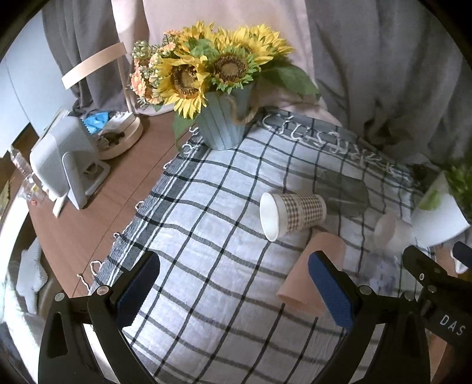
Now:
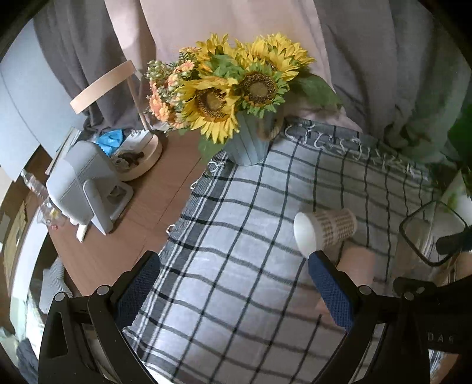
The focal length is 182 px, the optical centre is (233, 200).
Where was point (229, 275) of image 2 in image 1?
[190, 253]
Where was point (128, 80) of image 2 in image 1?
[118, 63]
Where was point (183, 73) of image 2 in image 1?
[164, 52]
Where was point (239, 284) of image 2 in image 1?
[199, 263]
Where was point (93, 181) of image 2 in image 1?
[73, 154]
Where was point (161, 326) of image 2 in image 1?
hidden
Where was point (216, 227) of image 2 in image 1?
[182, 205]
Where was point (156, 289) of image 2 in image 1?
[119, 263]
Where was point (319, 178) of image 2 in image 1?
[293, 166]
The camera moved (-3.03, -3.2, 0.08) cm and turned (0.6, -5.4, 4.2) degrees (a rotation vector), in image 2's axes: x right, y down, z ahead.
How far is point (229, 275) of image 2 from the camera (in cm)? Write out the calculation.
Same point in image 1: (190, 253)
Lens distortion: too large to triangulate
Depth ~ 28.3 cm
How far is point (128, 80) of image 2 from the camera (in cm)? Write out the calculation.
Same point in image 1: (118, 63)
Lens distortion: too large to triangulate
Depth ~ 37.2 cm
